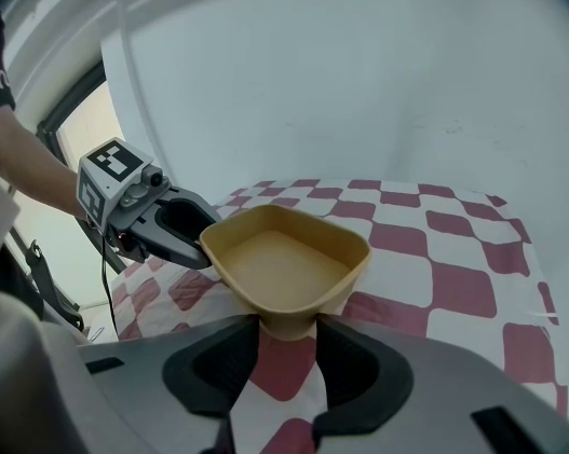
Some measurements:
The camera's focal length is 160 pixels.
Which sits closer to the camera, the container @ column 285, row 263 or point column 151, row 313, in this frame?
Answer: the container @ column 285, row 263
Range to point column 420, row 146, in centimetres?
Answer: about 44.1 centimetres
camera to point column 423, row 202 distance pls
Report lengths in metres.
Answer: about 0.273 metres
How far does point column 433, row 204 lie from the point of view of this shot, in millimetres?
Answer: about 259 millimetres
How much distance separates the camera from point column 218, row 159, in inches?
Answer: about 24.9 inches
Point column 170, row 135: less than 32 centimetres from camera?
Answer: no
